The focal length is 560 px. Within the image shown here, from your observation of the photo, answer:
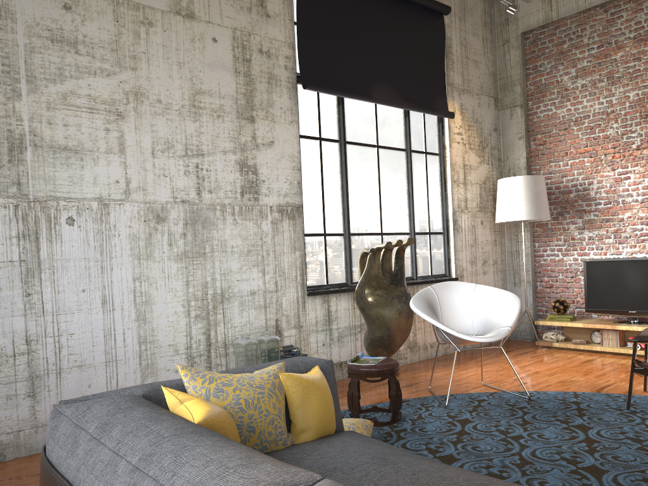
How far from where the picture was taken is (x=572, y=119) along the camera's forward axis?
24.6 feet

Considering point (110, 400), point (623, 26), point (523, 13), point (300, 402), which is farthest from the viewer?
point (523, 13)

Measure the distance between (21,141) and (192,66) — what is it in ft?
5.29

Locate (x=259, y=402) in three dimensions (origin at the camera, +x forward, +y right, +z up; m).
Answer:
(2.19, -0.25, -0.55)

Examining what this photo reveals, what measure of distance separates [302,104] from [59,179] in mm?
2659

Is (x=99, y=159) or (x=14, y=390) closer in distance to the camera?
(x=14, y=390)

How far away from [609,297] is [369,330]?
3.31 meters

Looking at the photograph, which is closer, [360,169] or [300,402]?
[300,402]

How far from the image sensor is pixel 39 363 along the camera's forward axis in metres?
4.11

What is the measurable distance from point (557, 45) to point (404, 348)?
182 inches

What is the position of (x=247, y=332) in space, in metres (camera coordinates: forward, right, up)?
(5.28, -0.72, -0.67)

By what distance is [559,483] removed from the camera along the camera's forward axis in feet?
10.2

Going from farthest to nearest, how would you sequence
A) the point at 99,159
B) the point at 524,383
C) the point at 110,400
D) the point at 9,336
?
the point at 524,383 > the point at 99,159 > the point at 9,336 > the point at 110,400

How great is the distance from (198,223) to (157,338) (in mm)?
1059

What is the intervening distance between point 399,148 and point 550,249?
269 centimetres

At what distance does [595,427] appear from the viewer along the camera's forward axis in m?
4.05

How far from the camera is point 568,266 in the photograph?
25.0 feet

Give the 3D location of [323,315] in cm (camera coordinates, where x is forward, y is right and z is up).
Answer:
(589, -1, -57)

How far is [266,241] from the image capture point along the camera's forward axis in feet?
17.9

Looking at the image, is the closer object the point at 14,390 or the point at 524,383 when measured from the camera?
the point at 14,390

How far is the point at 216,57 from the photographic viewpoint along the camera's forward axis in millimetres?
5141

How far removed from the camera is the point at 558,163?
7665 millimetres

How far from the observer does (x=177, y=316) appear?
4.83 metres
